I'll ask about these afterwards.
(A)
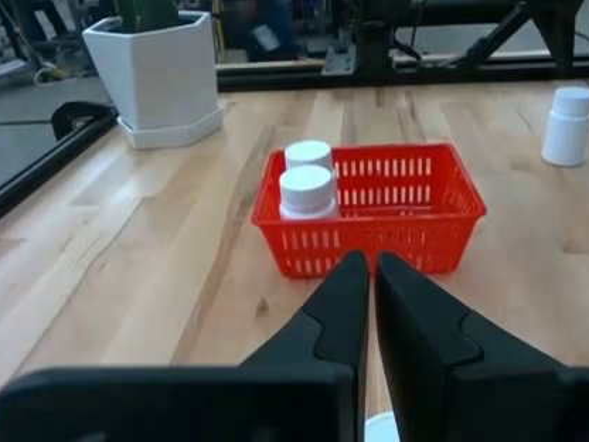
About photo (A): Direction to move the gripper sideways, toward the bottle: right.
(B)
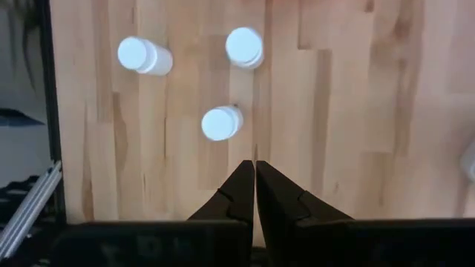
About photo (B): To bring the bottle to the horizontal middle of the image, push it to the right.
